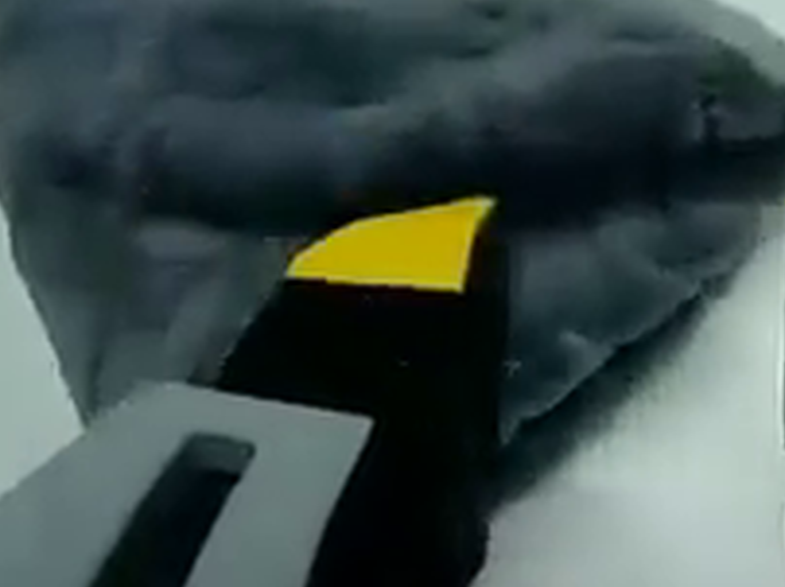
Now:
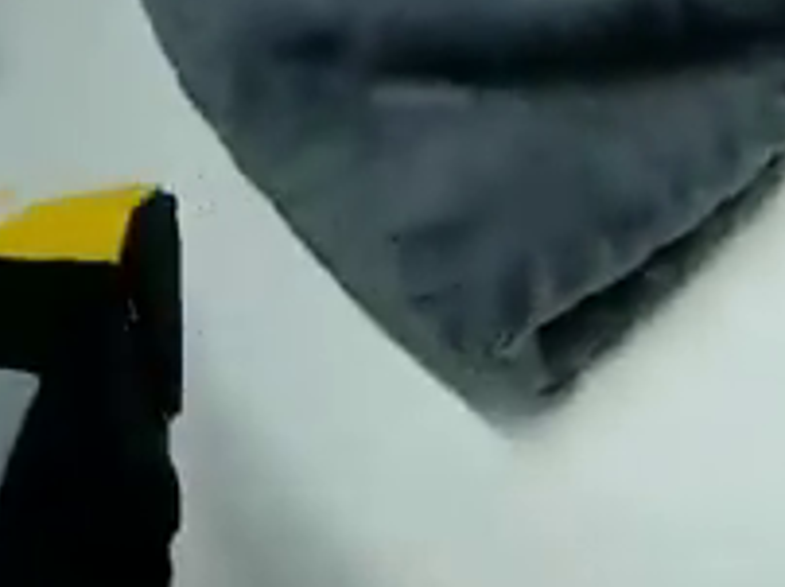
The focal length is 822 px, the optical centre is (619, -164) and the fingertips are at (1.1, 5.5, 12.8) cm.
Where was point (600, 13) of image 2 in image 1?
[379, 149]
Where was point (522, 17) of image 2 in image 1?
[288, 149]
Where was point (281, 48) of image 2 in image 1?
[54, 172]
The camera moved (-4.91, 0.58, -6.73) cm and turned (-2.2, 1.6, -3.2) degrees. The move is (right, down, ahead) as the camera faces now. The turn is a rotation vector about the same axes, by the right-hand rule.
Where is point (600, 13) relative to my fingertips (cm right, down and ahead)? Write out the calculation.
In image 1: (379, 149)
Lens distortion: significant, but it mostly cancels in the depth
Without the rotation = (379, 149) rotated by (2.2, -1.6, 3.2) degrees = (341, 102)
Shift in x = 341 - 600 = -259 px
Pixels from centre = 341 - 619 = -278 px
Depth = (focal length * move right - pixels from centre * move ahead) / shift = (822 * (-4.91) - (-278) * (-6.73)) / (-259) = (-4036.02 - 1870.94) / (-259) = -5906.96 / (-259) = 22.8 cm
Right of the camera = (x - centre x) * depth / focal length = (600 - 619) * 22.8 / 822 = -0.5 cm
Down from the camera = (y - centre y) * depth / focal length = (13 - (-164)) * 22.8 / 822 = 4.9 cm
Offset = (right, down, depth) - fingertips = (-0.5, 4.9, 22.8) - (1.1, 5.5, 12.8) = (-1.6, -0.6, 10.0) cm
Between the fingers? no
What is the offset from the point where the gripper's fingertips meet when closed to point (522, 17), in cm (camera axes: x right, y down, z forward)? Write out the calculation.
In image 1: (288, 149)
Lens distortion: too large to triangulate
Estimated depth: about 22.0 cm
Right of the camera = (x - centre x) * depth / focal length = (522 - 619) * 22.0 / 822 = -2.6 cm
Down from the camera = (y - centre y) * depth / focal length = (17 - (-164)) * 22.0 / 822 = 4.8 cm
Offset = (right, down, depth) - fingertips = (-2.6, 4.8, 22.0) - (1.1, 5.5, 12.8) = (-3.7, -0.7, 9.2) cm
Between the fingers? no
